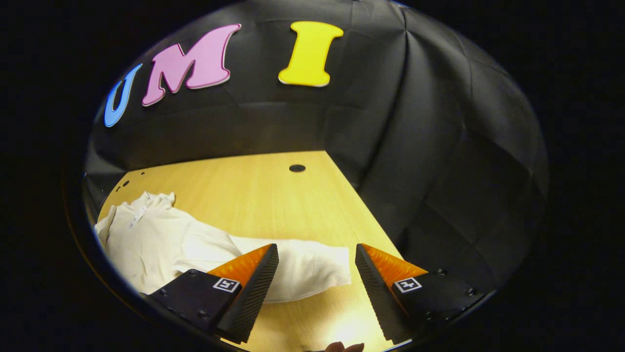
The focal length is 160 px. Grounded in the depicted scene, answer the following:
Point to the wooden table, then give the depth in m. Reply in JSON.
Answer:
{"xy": [274, 195], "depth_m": 0.370}

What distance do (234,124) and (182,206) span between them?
1.130ft

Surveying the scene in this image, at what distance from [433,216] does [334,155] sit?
490mm

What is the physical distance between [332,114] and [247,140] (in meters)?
0.329

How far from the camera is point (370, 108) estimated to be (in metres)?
0.518

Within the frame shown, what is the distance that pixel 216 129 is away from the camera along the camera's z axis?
0.449m

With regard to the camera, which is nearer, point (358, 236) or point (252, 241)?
point (252, 241)

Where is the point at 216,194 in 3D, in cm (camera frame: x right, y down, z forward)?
(-25.3, 4.2, 35.3)

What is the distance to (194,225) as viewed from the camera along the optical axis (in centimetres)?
23.2

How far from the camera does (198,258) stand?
0.169 metres

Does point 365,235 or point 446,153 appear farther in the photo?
point 446,153

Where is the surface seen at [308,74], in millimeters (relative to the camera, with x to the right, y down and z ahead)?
(-15, -384, 396)

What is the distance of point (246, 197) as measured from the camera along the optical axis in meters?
0.355

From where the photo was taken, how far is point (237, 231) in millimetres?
259

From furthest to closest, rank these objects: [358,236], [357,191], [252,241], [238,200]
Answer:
1. [357,191]
2. [238,200]
3. [358,236]
4. [252,241]

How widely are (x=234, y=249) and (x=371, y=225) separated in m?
0.266

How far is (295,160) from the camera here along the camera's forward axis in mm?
550

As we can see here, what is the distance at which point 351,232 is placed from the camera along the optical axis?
0.278m
